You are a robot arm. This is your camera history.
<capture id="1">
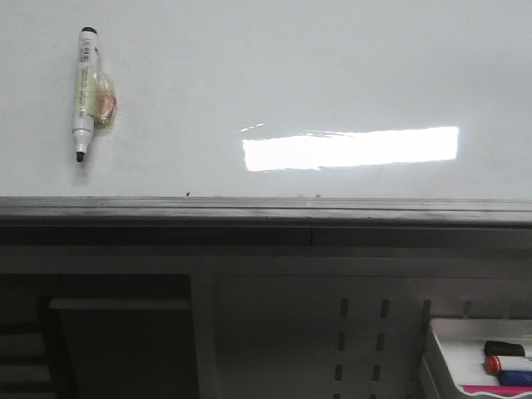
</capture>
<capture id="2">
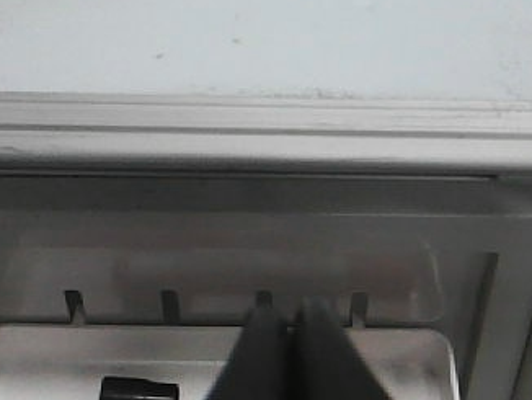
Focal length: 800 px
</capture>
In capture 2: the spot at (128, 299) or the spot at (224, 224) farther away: the spot at (128, 299)
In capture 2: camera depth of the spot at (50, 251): 32.3 cm
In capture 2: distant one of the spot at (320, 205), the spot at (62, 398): the spot at (62, 398)
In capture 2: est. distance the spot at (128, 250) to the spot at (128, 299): 3.8 cm
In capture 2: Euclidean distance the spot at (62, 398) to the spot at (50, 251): 7.2 cm
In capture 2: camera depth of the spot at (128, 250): 32.0 cm
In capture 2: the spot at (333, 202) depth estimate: 29.1 cm
